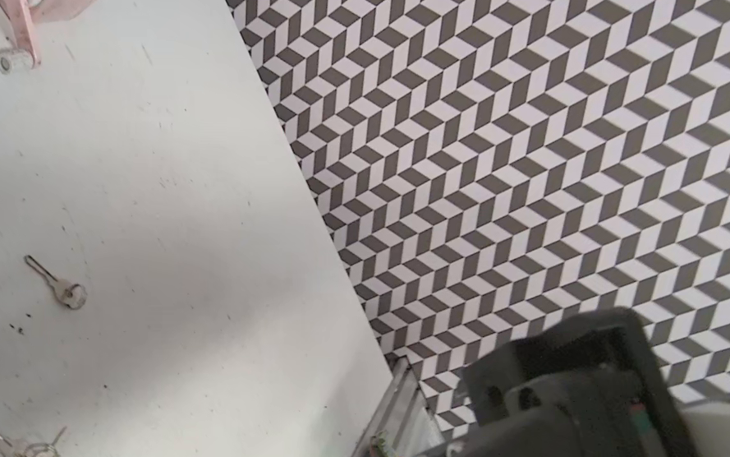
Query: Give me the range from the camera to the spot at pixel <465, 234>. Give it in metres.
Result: The camera is 0.729 metres from the spot at pixel <465, 234>.
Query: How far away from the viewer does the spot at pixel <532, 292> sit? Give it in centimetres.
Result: 72.2 centimetres from the camera.
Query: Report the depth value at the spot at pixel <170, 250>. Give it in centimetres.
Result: Estimated at 39.4 centimetres.
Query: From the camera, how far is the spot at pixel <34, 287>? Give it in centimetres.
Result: Roughly 27.1 centimetres from the viewpoint.
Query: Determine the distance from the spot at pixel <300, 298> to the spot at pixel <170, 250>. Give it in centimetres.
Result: About 18.7 centimetres.
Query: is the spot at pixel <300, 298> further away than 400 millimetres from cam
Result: Yes.
